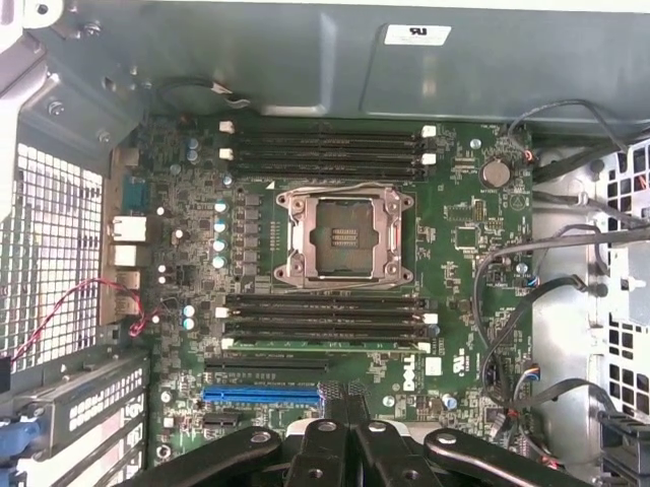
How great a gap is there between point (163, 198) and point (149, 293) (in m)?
0.072

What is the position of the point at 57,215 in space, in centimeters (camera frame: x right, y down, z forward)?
(-14.8, -1.8, 21.9)

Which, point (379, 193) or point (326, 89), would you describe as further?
point (379, 193)

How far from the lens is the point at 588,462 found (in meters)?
0.303

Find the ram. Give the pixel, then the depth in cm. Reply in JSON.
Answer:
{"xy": [326, 347], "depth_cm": 28.4}

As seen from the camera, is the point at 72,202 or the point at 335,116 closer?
the point at 72,202

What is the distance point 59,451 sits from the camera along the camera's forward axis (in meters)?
0.193

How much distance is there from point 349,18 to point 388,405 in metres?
0.252

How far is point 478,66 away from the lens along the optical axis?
0.226 meters

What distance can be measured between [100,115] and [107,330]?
0.140 metres

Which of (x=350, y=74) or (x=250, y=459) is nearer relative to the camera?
(x=250, y=459)

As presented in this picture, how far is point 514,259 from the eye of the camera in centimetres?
30.0

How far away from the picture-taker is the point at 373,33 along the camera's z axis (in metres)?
0.196

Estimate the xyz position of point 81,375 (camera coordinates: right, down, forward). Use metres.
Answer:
(-0.140, 0.074, 0.229)

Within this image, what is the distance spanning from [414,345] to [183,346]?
0.559ft

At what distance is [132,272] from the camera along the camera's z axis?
0.283 meters

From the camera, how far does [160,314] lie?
0.971ft

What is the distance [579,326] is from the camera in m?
0.316
